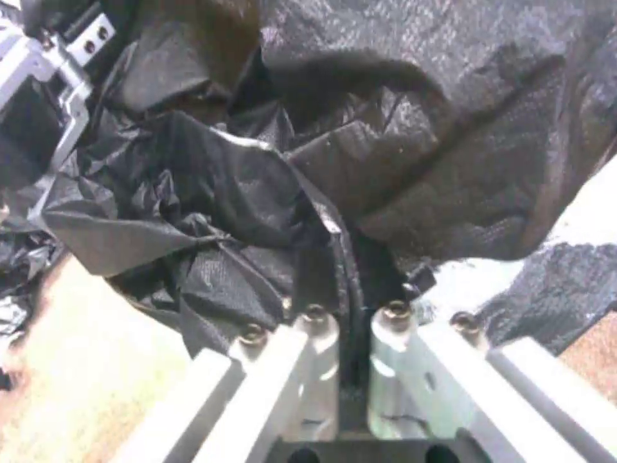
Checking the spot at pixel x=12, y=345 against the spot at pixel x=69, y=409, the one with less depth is the spot at pixel x=69, y=409.
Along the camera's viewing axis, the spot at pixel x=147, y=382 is 25.3 inches out.
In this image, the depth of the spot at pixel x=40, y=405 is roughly 26.6 inches.
